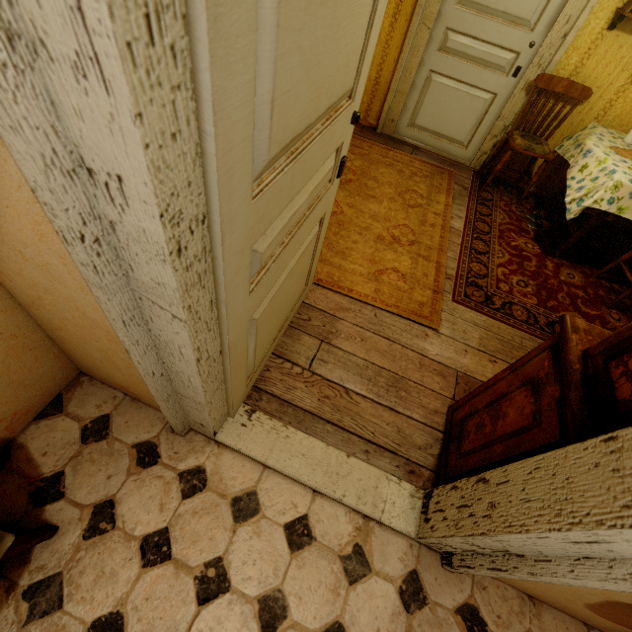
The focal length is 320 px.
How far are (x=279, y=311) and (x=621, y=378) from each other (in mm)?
1336

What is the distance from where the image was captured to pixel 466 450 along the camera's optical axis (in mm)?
1592

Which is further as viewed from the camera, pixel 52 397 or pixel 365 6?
pixel 52 397

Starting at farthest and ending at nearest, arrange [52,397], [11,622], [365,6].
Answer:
[52,397]
[11,622]
[365,6]

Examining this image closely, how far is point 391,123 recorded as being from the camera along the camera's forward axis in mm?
4113

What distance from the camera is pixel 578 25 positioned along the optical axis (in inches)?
115

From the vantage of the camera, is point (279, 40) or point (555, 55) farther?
point (555, 55)

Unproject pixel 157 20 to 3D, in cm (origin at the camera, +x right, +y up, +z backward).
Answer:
(-19, 36, -38)

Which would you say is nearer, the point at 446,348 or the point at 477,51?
the point at 446,348

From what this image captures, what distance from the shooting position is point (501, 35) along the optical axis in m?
3.22

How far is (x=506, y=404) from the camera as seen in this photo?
1.44 meters

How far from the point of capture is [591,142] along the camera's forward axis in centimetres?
289

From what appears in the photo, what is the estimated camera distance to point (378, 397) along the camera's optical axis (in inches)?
77.0

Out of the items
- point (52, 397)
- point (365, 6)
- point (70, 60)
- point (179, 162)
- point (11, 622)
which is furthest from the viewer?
point (52, 397)

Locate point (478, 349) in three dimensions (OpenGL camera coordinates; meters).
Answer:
(1.20, -0.24, -2.34)

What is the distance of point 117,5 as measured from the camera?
13.2 inches

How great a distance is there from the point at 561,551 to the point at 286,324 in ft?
5.16

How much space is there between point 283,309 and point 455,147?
3.74m

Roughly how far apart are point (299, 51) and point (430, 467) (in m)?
1.91

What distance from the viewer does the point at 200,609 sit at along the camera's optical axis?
1.27m

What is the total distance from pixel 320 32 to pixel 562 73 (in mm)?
3956

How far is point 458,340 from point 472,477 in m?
1.22

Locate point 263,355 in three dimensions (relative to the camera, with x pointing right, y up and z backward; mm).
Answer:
(-302, -228, -1805)
